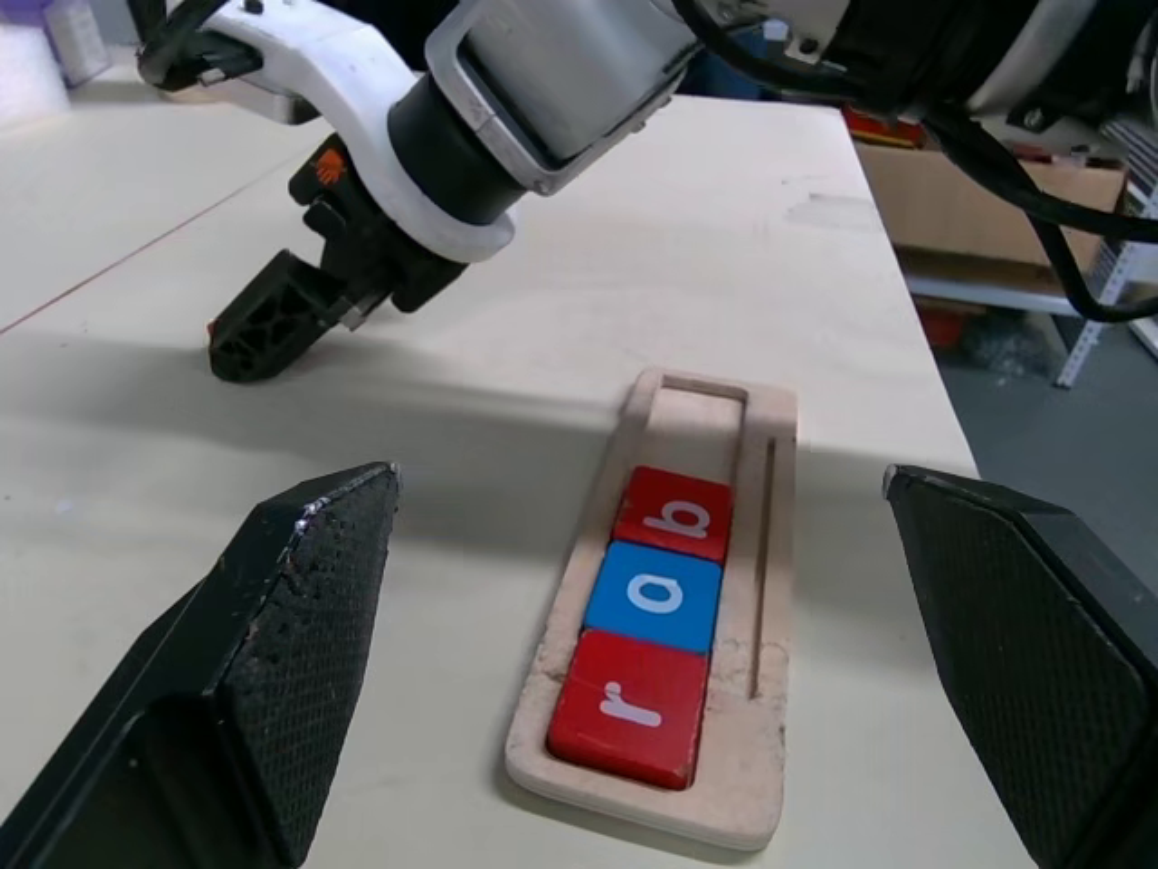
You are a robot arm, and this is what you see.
(1) I'm trying to tell which is farther from the camera, the red block at [628, 710] or the blue tile at [654, 596].
Solution: blue tile
(2) To pick up the red block at [628, 710], how wide is it across? Measure in m. Number only.
Solution: 0.031
(3) Tell me how wide the blue tile at [654, 596] is. Measure in m. Number only.
Solution: 0.031
(4) What distance separates the red block at [628, 710] from the blue tile at [654, 596]? Measure in m. Number only.
Solution: 0.034
